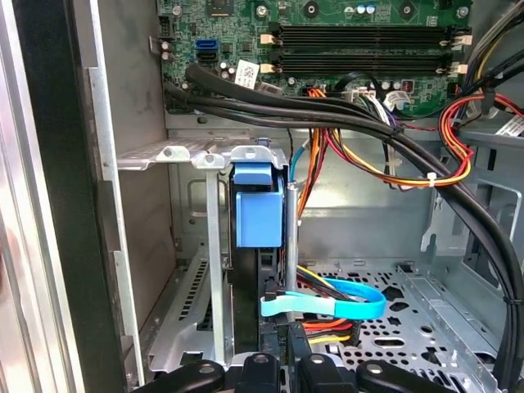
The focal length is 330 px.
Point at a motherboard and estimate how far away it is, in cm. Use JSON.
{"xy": [304, 44], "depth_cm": 25.3}
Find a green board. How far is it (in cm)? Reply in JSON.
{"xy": [239, 30], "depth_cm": 25.4}
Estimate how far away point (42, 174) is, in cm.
12.7
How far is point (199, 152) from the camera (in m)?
0.14
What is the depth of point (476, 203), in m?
0.20
